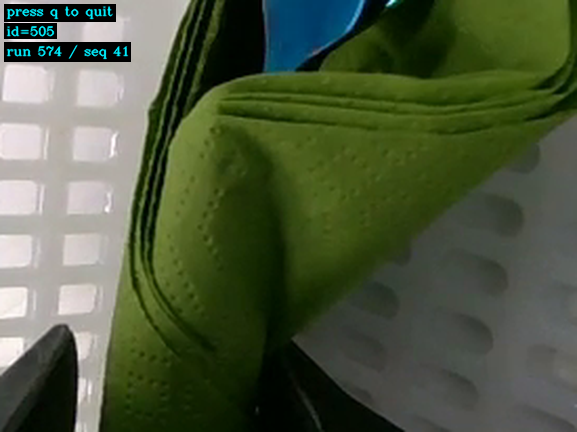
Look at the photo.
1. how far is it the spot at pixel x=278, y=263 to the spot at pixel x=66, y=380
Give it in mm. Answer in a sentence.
The direct distance between the spot at pixel x=278, y=263 and the spot at pixel x=66, y=380 works out to 39 mm.
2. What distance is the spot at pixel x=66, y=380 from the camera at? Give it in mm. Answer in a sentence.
Looking through the camera, the spot at pixel x=66, y=380 is about 123 mm away.
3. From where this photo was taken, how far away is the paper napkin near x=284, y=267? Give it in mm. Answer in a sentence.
In camera coordinates, the paper napkin near x=284, y=267 has a depth of 115 mm.
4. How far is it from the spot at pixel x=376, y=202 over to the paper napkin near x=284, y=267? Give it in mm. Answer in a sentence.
The distance separating the spot at pixel x=376, y=202 and the paper napkin near x=284, y=267 is roughly 17 mm.
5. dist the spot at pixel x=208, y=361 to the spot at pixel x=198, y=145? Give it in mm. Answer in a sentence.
Between the spot at pixel x=208, y=361 and the spot at pixel x=198, y=145, the distance is 30 mm.
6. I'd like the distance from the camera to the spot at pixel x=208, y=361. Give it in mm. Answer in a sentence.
The distance between the lens and the spot at pixel x=208, y=361 is 114 mm.
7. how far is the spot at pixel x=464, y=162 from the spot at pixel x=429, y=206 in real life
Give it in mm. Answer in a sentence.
The 3D distance between the spot at pixel x=429, y=206 and the spot at pixel x=464, y=162 comes to 7 mm.
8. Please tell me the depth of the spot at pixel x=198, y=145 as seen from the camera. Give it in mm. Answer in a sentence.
In camera coordinates, the spot at pixel x=198, y=145 has a depth of 107 mm.
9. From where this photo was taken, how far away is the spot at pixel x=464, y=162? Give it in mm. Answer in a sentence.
Relative to the camera, the spot at pixel x=464, y=162 sits at a depth of 105 mm.
